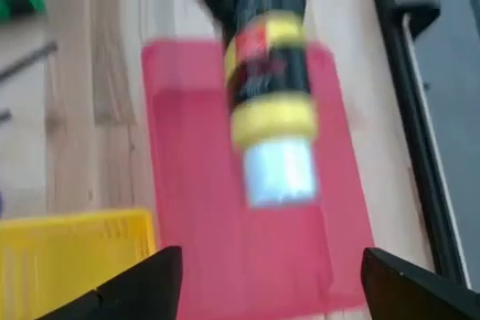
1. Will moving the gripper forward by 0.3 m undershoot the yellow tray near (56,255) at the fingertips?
no
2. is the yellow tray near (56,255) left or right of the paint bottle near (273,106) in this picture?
left
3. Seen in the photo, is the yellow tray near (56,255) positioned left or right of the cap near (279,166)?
left
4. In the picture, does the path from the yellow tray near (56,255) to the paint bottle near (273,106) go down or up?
up
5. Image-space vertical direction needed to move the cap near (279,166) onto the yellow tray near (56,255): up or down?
down
